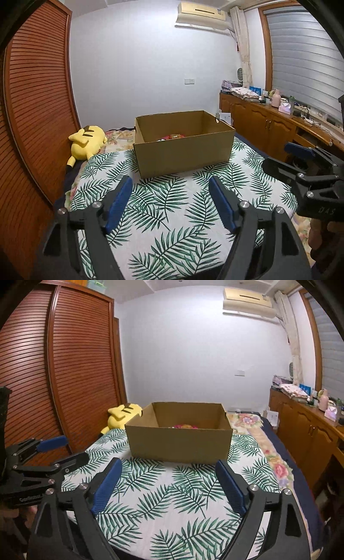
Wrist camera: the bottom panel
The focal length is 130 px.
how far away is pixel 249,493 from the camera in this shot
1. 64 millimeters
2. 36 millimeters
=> 1
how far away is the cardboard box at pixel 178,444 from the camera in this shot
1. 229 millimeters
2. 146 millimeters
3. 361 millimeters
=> 3
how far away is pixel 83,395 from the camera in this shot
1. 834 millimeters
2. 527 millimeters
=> 1
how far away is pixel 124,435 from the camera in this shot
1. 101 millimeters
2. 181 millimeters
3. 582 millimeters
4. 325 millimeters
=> 3
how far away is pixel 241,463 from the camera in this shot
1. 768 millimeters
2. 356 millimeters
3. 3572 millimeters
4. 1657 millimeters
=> 2
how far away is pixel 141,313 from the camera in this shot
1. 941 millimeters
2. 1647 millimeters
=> 2
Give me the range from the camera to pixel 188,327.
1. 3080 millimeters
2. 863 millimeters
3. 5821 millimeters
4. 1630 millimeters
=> 4
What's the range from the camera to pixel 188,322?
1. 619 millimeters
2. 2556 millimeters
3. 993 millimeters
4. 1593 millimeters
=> 4
